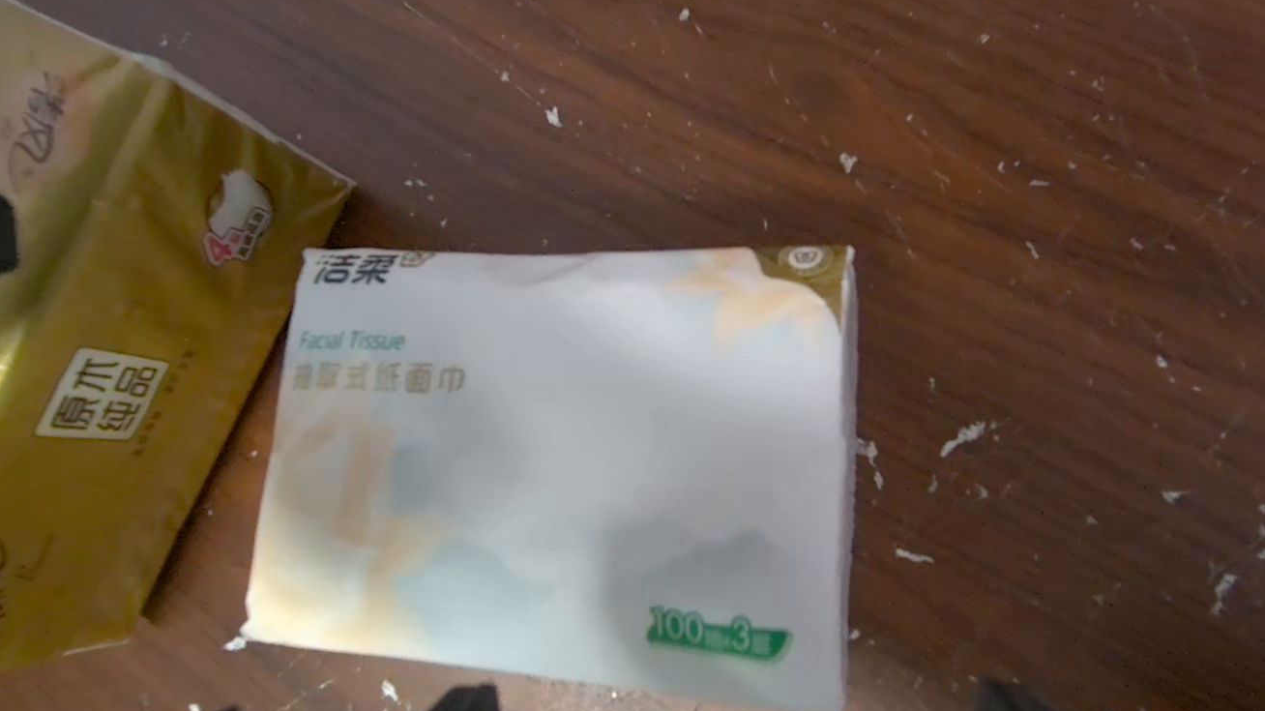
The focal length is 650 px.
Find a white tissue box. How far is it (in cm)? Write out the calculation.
Position in the image: (556, 475)
Edges: (273, 442), (854, 483)
Size in pixels = √((854 - 273)² + (483 - 442)²) = 582 px
Real size ≈ 13.1 cm
Depth = focal length × real size / size in pixels = 650 × 13.1 / 582 = 14.6 cm
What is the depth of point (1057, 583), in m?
0.167
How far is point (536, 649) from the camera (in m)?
0.134
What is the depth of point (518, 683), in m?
0.192
